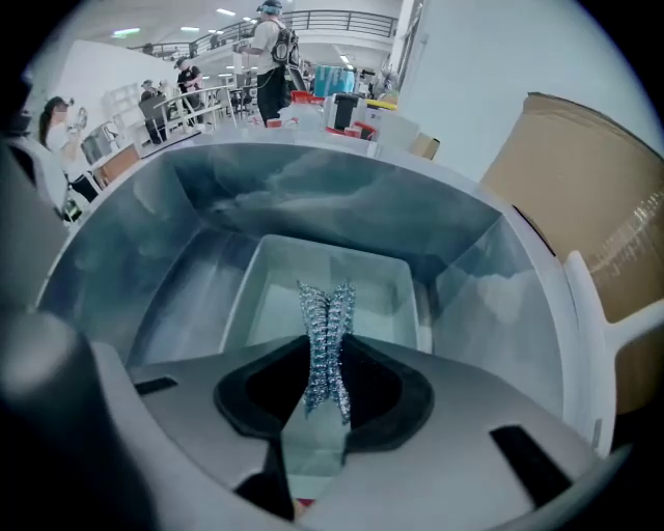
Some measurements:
How far back from the lens is the wiry metal scrubber seen at (324, 323)? In millimetres, please. Answer in a sentence.
The depth is 102 millimetres.
How far back from the lens is the spot at (332, 263)? In millimetres, please. Answer in a sentence.
The depth is 166 millimetres.
How far back from the lens is the spot at (452, 150)? In millimetres, please. Answer in a sentence.
The depth is 378 millimetres.
How far back from the lens is the spot at (329, 383)? In millimetres, please. Answer in a sentence.
The depth is 93 millimetres.
